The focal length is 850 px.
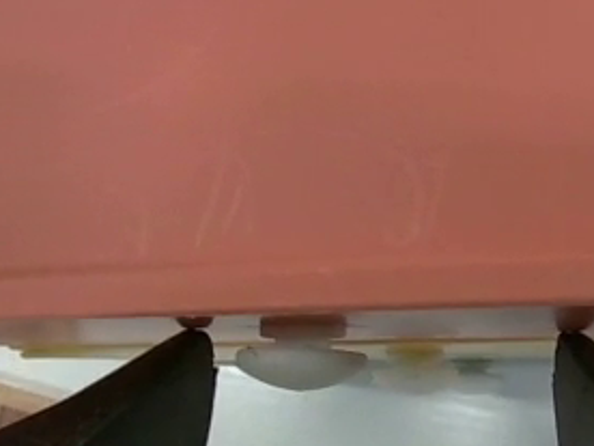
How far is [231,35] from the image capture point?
0.115 metres

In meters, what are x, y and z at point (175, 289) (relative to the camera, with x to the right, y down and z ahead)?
(-0.015, 0.009, 0.112)

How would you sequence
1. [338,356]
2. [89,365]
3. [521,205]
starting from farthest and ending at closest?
1. [89,365]
2. [338,356]
3. [521,205]

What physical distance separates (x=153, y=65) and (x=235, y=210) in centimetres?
2.4

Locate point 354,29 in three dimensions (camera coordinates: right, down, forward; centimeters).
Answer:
(0.7, -2.5, 10.9)

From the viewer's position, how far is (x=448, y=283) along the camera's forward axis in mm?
100

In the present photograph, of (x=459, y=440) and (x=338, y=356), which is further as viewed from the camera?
(x=459, y=440)

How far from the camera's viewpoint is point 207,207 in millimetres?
112

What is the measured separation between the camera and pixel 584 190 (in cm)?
9.7

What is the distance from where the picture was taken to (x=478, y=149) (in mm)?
102

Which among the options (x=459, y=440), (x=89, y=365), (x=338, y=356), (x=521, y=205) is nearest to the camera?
(x=521, y=205)

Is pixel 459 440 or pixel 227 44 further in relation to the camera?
pixel 459 440

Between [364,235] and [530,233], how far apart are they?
2.0cm

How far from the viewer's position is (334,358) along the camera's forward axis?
0.173m

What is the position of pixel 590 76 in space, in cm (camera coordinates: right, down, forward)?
(3.5, -1.8, 9.8)

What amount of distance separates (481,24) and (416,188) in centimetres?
2.2

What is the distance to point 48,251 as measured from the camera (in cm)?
12.0

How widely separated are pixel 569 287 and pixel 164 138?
0.056 meters

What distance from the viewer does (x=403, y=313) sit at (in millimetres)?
107

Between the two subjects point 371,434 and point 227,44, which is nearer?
point 227,44

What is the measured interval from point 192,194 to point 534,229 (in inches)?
1.75

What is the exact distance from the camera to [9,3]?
130 millimetres

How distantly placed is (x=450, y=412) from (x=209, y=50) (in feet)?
0.738
